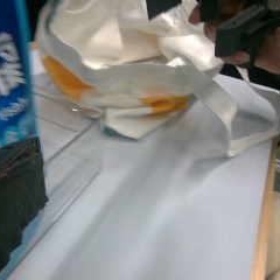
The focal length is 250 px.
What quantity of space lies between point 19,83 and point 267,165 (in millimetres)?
306

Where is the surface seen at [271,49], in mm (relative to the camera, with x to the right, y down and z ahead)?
(144, -99, 274)

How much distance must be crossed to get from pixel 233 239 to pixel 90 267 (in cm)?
13.7

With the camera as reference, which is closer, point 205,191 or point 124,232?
point 124,232

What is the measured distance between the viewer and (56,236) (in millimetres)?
229

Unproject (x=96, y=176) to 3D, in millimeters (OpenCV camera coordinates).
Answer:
(-50, 42, 289)

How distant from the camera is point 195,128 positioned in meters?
0.381

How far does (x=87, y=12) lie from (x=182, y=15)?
182mm

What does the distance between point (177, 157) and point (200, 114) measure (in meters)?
0.118

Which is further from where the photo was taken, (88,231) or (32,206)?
(88,231)

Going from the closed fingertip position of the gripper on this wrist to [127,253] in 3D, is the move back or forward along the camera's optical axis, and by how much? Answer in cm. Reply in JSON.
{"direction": "forward", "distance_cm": 11.0}

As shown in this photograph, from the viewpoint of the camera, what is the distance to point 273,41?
0.864 ft

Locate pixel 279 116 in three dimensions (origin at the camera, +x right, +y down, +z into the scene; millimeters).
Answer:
(211, -36, 379)

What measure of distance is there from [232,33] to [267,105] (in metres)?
0.339

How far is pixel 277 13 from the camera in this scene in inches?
7.02

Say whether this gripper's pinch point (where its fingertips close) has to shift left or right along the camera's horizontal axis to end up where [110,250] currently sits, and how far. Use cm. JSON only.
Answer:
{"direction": "left", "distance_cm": 3.7}

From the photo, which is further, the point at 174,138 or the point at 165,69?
the point at 174,138

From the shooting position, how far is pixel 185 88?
0.341m

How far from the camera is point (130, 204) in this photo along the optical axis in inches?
10.42

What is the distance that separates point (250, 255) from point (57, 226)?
0.182m

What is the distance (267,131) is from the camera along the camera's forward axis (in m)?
0.370

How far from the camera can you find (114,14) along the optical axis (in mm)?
463

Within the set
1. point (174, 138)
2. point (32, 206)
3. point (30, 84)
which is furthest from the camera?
point (174, 138)

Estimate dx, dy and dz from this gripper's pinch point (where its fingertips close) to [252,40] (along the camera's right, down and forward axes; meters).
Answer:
(0.071, -0.080, 0.069)

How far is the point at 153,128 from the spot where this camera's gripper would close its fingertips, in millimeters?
251

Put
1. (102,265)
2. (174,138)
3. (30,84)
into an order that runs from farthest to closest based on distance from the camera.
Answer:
1. (174,138)
2. (102,265)
3. (30,84)

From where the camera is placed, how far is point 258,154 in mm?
348
